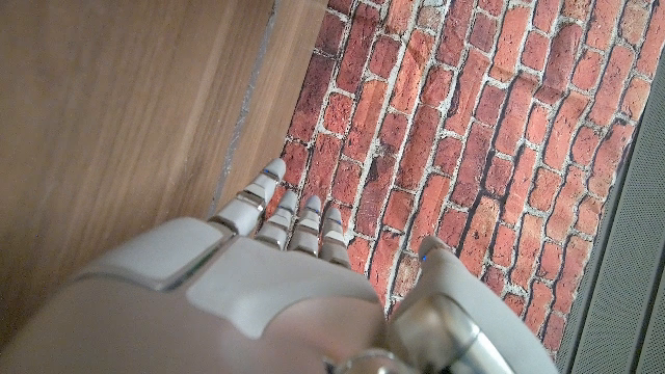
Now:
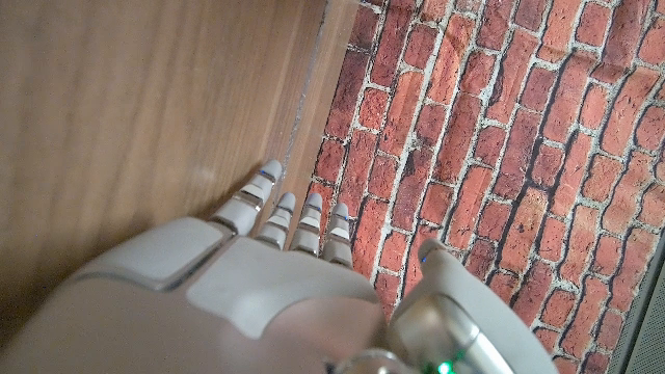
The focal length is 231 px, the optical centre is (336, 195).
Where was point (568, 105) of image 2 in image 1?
[516, 121]
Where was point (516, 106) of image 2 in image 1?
[472, 119]
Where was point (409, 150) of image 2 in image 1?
[373, 156]
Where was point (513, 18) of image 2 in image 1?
[468, 38]
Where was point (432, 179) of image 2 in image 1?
[395, 185]
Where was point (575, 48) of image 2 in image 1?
[520, 70]
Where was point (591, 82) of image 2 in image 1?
[535, 102]
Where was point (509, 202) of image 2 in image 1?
[465, 209]
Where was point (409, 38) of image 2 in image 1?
[374, 48]
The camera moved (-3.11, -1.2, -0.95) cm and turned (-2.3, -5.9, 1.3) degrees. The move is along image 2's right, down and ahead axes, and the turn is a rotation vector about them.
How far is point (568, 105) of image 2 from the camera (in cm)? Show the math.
Same point in image 1: (516, 121)
Lens distortion: small, but non-square pixels can throw off triangulation
Depth: about 52.0 cm
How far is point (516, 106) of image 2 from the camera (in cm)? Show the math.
Same point in image 1: (472, 119)
Lens distortion: small, but non-square pixels can throw off triangulation
Depth: about 52.5 cm
